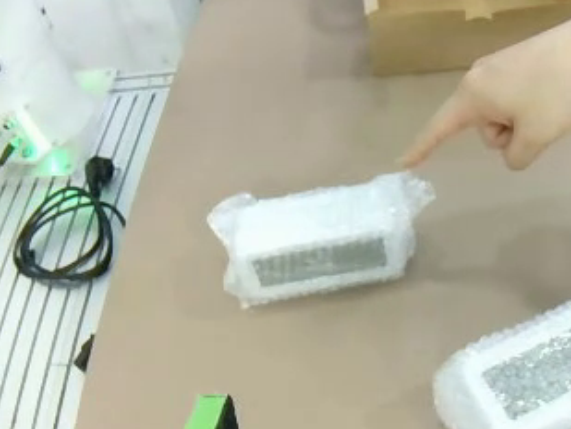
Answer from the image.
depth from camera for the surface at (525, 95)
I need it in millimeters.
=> ~412 millimeters
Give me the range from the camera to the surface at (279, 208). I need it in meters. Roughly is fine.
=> ~0.55 meters
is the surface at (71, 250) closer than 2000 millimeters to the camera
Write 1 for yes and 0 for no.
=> 1
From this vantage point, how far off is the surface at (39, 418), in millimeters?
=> ~712 millimeters
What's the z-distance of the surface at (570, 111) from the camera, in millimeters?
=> ~403 millimeters
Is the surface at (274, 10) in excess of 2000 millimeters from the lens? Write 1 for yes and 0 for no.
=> 0
